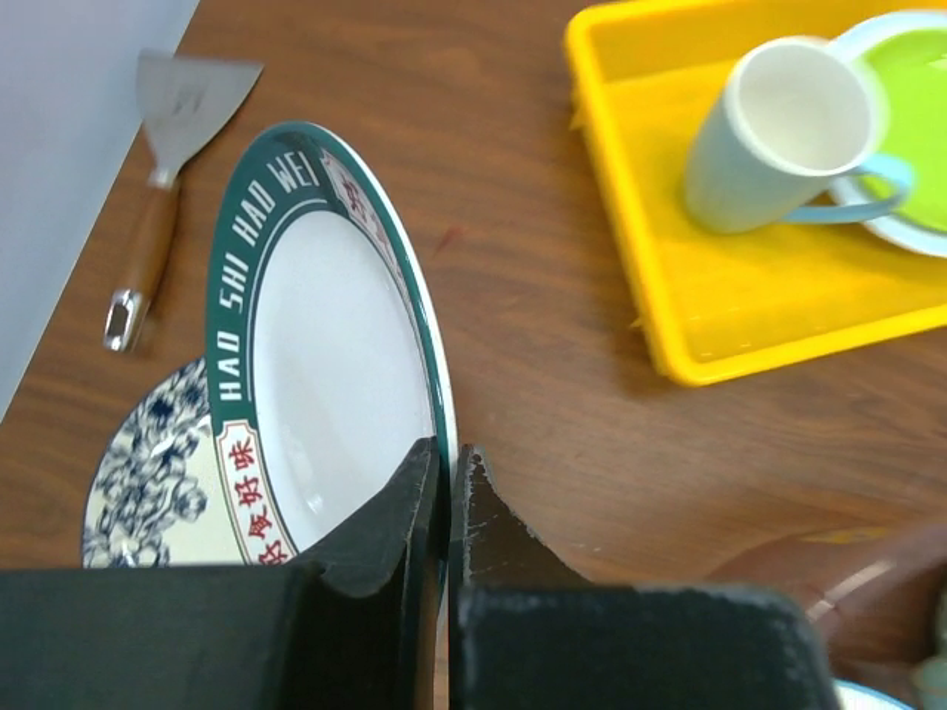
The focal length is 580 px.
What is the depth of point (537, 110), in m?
0.414
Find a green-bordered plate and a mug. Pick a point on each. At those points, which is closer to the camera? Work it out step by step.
Green-bordered plate: at (327, 366), depth ≈ 23.1 cm
Mug: at (796, 119), depth ≈ 32.7 cm
Compare the depths: 23.1 < 32.7
Closer: green-bordered plate
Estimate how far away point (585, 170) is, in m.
0.406
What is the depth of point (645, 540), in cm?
35.7
